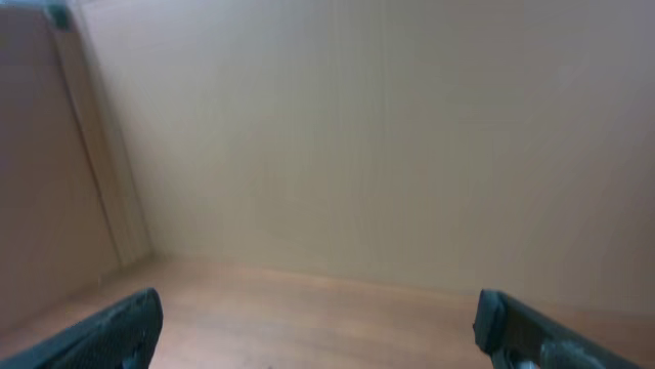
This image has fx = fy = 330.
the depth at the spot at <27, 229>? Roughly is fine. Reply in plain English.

Approximately 824 millimetres.

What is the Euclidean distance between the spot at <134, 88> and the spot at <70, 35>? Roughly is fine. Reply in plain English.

Approximately 230 millimetres.

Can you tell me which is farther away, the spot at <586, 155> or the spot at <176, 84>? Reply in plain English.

I'd go with the spot at <176, 84>.

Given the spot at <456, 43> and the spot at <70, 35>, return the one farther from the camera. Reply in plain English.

The spot at <70, 35> lies farther out.

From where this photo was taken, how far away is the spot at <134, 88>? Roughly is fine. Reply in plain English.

The depth is 930 millimetres.

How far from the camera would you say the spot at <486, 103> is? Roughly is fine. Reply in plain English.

The camera is 560 millimetres from the spot at <486, 103>.

